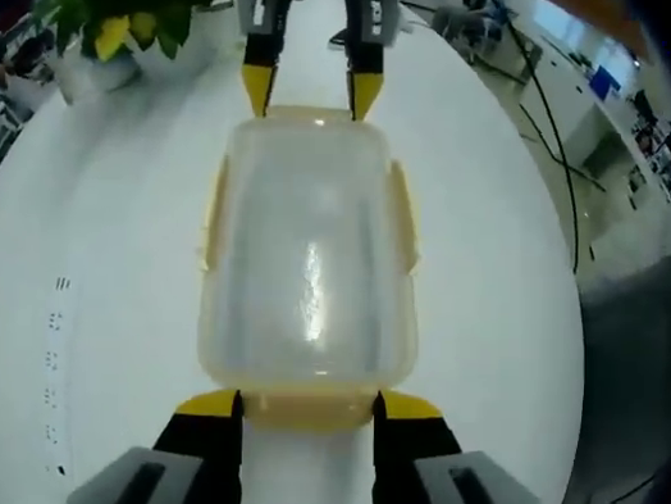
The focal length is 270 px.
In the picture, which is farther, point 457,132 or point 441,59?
point 441,59

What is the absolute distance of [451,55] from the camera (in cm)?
45.2

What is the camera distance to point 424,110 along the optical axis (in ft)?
1.07

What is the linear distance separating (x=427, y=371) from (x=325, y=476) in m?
0.11

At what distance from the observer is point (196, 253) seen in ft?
0.69

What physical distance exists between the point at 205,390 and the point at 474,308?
0.23 m

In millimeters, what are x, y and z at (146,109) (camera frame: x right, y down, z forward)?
(-282, -226, 297)

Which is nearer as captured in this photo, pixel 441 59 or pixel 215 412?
pixel 215 412

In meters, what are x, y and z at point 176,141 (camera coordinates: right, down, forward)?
(-0.189, -0.137, 0.266)

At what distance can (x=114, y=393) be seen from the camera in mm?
149

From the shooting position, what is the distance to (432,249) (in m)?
0.23

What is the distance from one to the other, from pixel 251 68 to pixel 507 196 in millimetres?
301

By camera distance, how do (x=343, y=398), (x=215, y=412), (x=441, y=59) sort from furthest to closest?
1. (x=441, y=59)
2. (x=343, y=398)
3. (x=215, y=412)

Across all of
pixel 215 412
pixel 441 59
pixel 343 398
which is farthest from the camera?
pixel 441 59

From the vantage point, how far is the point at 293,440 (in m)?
0.16

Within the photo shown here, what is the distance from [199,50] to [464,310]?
1.636 ft

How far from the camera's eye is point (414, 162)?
27.7 cm

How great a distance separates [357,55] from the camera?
0.456ft

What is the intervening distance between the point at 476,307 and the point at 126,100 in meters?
0.59

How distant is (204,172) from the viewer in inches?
9.77

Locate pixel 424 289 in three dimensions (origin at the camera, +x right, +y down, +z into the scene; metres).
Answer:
(0.075, 0.030, 0.218)

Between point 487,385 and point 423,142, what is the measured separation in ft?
0.87
